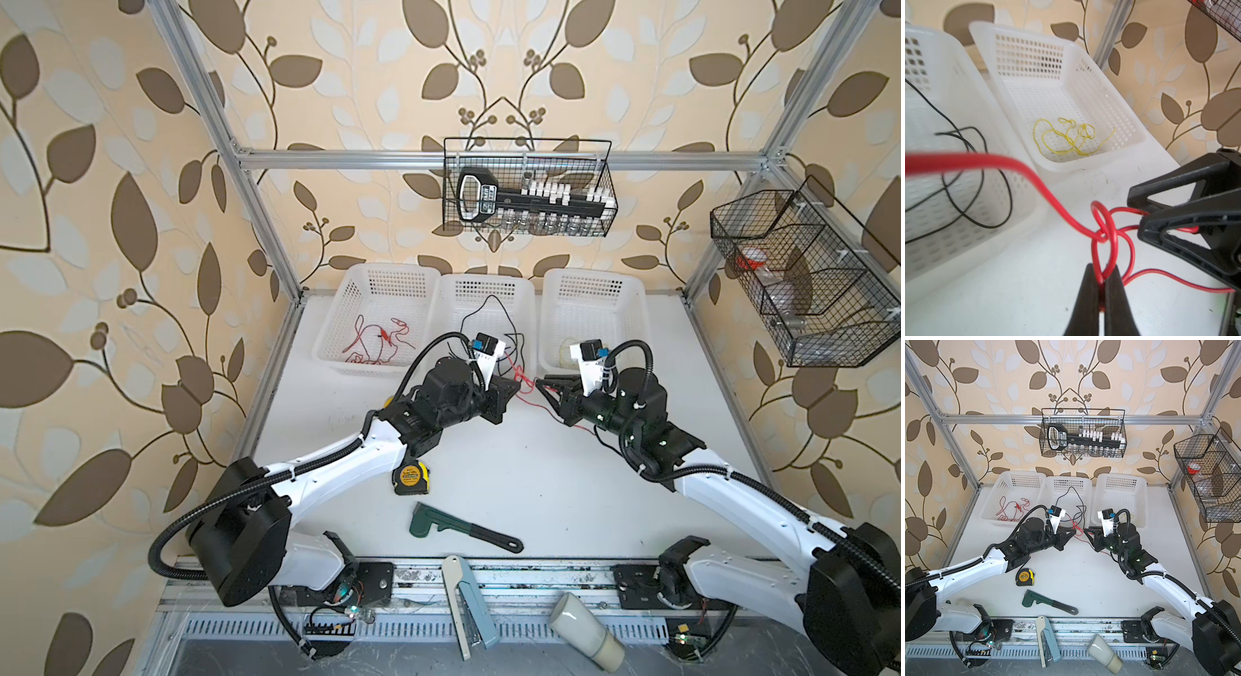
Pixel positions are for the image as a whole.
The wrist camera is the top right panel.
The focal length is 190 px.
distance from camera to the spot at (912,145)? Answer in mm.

324

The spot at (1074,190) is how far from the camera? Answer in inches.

14.8

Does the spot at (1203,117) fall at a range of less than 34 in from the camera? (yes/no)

yes

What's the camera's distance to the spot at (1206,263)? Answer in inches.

4.3

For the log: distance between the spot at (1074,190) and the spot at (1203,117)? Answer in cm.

46.1

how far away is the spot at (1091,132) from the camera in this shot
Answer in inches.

18.8

